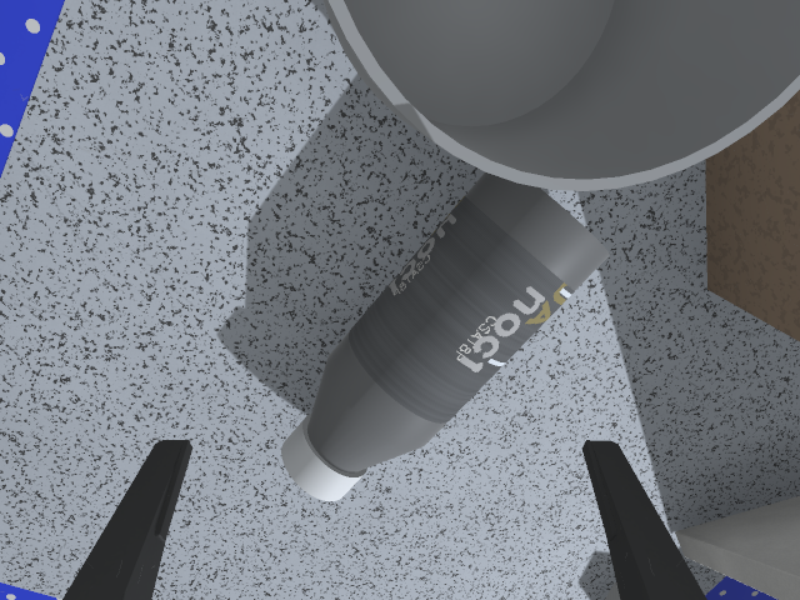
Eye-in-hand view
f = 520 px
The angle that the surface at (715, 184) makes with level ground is 90°.
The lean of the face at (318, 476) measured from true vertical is 76°.
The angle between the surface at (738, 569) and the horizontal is 90°.
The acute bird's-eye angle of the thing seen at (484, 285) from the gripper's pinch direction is 51°.
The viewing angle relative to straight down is 24°.
